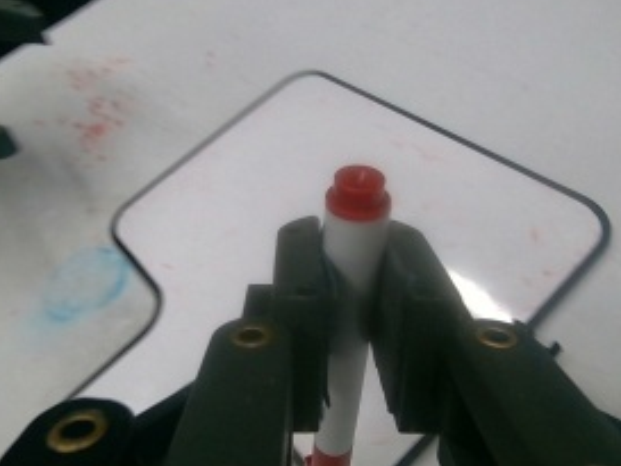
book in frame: no
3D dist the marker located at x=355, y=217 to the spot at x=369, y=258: 0.3 in
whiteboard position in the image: x=280, y=167
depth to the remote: can't see any remote
